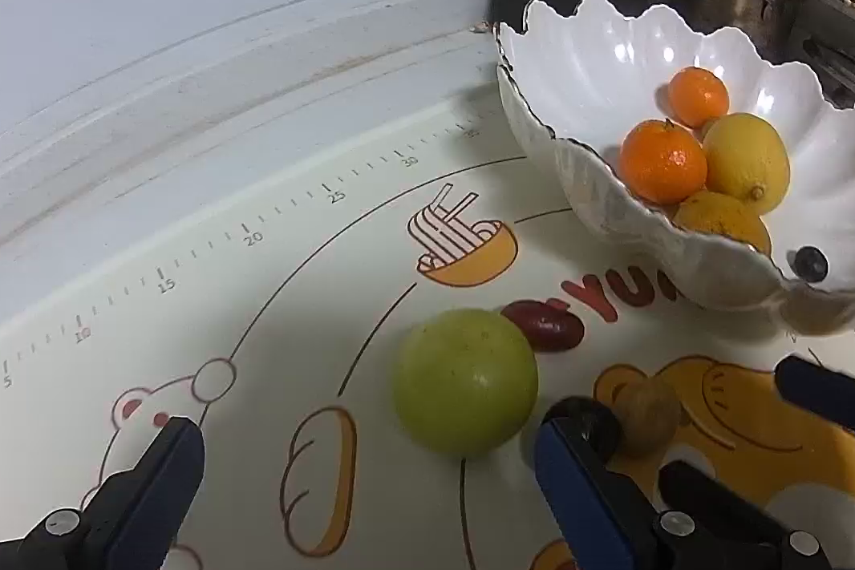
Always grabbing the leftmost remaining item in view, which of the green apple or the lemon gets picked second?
The lemon.

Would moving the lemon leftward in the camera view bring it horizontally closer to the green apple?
Yes.

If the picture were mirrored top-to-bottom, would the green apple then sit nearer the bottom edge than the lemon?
No.

